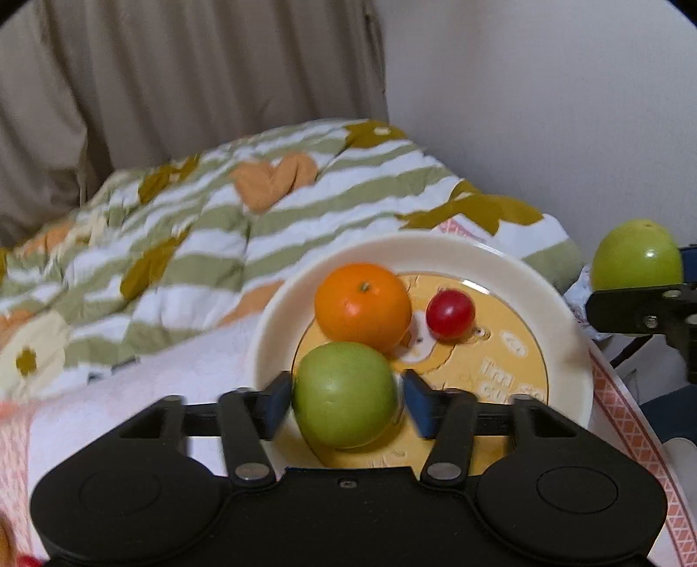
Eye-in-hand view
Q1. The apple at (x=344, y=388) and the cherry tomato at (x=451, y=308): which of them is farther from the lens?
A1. The cherry tomato

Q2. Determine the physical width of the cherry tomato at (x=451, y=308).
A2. Roughly 32 mm

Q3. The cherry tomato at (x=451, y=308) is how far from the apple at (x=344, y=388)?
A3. Roughly 97 mm

